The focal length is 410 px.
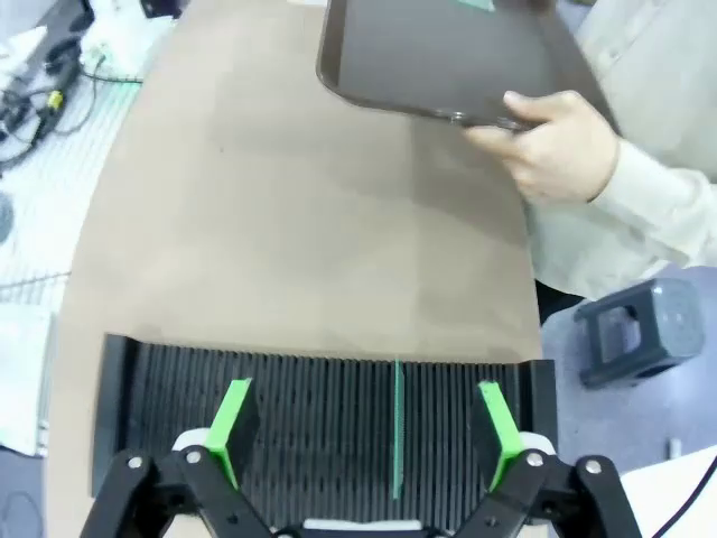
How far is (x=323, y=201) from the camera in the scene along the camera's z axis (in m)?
0.491

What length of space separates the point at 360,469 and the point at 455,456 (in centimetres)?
9.8

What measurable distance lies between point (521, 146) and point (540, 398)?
0.850ft

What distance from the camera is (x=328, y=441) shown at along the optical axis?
14.78 inches

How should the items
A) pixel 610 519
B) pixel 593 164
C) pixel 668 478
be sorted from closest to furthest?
pixel 610 519
pixel 593 164
pixel 668 478

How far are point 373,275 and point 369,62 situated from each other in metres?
0.234

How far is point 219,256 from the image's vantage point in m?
0.456

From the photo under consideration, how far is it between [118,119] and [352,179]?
0.575 meters

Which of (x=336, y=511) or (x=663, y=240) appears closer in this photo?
(x=663, y=240)

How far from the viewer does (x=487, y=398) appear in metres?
0.123

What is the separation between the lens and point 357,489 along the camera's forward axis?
35.8 centimetres

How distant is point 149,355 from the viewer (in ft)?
1.270

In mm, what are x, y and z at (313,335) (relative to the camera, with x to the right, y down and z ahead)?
(-49, 62, 429)

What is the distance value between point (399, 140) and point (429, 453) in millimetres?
402

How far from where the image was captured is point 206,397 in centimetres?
37.9

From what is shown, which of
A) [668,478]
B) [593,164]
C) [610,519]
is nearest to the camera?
[610,519]

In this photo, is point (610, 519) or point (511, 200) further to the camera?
point (511, 200)

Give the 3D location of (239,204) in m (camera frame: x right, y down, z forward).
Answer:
(-0.150, -0.092, 0.482)

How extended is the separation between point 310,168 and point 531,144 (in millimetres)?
315

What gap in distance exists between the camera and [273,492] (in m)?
0.352

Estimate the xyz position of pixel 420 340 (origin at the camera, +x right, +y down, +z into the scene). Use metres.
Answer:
(0.068, 0.068, 0.434)

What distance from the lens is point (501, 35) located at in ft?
1.225
